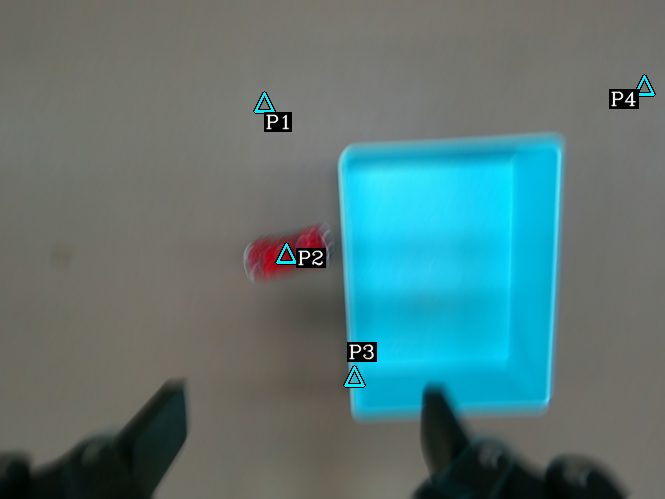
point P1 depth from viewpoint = 525 mm
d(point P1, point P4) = 488 mm
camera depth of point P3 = 505 mm
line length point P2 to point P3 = 179 mm
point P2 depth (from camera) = 519 mm
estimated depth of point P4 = 509 mm
